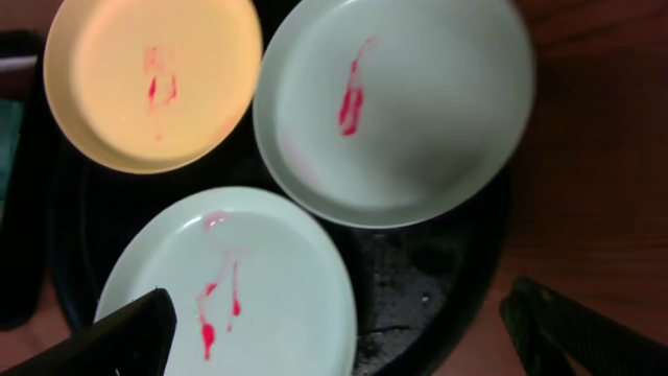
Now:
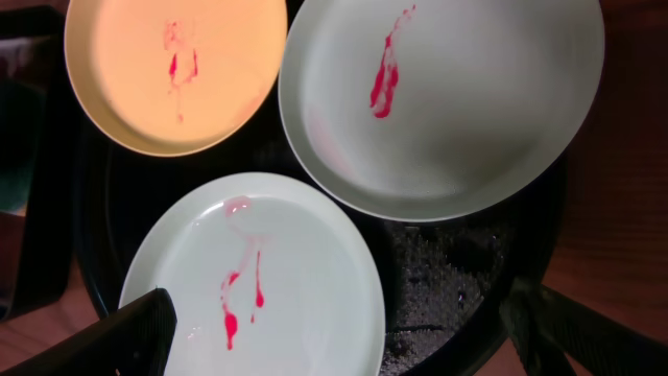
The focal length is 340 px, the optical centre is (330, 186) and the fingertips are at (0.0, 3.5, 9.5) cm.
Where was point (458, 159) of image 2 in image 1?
[419, 171]
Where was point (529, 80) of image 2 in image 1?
[477, 99]
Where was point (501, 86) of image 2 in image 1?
[454, 104]
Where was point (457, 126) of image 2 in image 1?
[417, 142]
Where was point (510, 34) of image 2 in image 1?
[461, 59]
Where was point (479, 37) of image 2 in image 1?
[434, 62]
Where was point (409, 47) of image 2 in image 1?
[374, 71]
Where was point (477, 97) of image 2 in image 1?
[434, 115]
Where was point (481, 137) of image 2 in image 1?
[439, 150]
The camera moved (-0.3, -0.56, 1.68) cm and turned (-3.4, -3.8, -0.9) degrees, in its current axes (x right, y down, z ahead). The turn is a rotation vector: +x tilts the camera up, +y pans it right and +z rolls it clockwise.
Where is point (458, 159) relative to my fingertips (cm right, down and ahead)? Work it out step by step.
Match in image 1: (419, 171)
Lens distortion: small
With the camera's turn undone = (419, 171) rotated by (3.4, 3.8, 0.9) degrees = (444, 152)
Disparity in x = 444 - 458 = -14 px
Pixels from centre = 444 - 330 = 114 px
Depth = (focal length * move right - pixels from centre * move ahead) / disparity = (340 * (-0.3) - 114 * 1.68) / (-14) = (-102 - 191.52) / (-14) = -293.52 / (-14) = 21.0 cm
Right of the camera = (x - centre x) * depth / focal length = (458 - 330) * 21.0 / 340 = 7.9 cm
Down from the camera = (y - centre y) * depth / focal length = (159 - 186) * 21.0 / 340 = -1.7 cm
From the fingertips = (right, down, depth) - fingertips = (7.9, -1.7, 21.0) - (0.0, 3.5, 9.5) = (7.9, -5.2, 11.5) cm
Between the fingers? no
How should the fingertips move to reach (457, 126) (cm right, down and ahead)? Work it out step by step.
Match in image 1: (417, 142)
Lens distortion: small
With the camera's turn undone = (417, 142) rotated by (3.4, 3.8, 0.9) degrees = (443, 122)
Disparity in x = 443 - 457 = -14 px
Pixels from centre = 443 - 330 = 113 px
Depth = (focal length * move right - pixels from centre * move ahead) / disparity = (340 * (-0.3) - 113 * 1.68) / (-14) = (-102 - 189.84) / (-14) = -291.84 / (-14) = 20.8 cm
Right of the camera = (x - centre x) * depth / focal length = (457 - 330) * 20.8 / 340 = 7.8 cm
Down from the camera = (y - centre y) * depth / focal length = (126 - 186) * 20.8 / 340 = -3.7 cm
From the fingertips = (right, down, depth) - fingertips = (7.8, -3.7, 20.8) - (0.0, 3.5, 9.5) = (7.8, -7.2, 11.3) cm
Between the fingers? no
